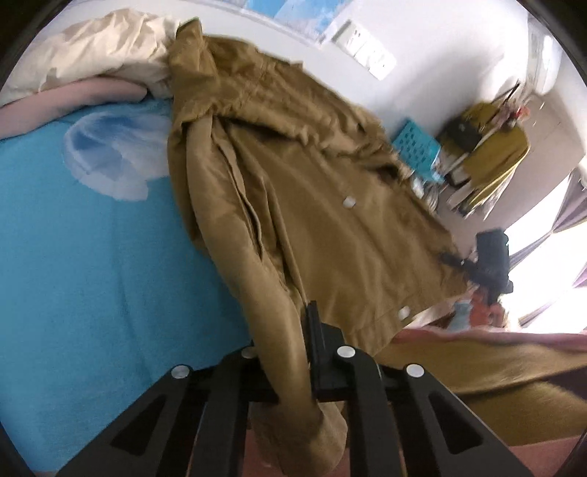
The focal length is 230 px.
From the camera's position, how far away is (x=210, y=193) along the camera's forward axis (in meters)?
0.13

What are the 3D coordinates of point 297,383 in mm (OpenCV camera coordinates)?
(1, 50, 77)

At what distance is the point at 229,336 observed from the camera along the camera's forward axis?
0.384ft

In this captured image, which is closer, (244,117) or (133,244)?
(133,244)

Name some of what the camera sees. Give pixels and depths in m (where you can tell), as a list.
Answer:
- bright blue bedspread (92, 257)
- mustard garment (492, 154)
- pink roll (66, 103)
- turquoise basket (418, 139): 0.791 m
- large tan jacket (312, 220)
- cream quilt (95, 51)

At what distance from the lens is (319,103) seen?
289 millimetres

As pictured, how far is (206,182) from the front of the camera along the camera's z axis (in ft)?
0.45

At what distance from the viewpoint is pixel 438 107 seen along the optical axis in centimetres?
76.3

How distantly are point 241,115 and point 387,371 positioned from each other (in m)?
0.23

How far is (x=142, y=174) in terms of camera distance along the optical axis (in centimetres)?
13.6

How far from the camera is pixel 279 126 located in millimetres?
218

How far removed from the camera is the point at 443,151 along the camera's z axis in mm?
1002

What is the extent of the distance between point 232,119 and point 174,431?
240 mm

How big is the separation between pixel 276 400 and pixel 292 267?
0.09 m

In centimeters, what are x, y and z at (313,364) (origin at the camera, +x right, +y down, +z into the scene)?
(0.8, 4.2, 7.9)

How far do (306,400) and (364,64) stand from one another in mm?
760

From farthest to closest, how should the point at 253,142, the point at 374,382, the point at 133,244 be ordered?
the point at 253,142 → the point at 133,244 → the point at 374,382
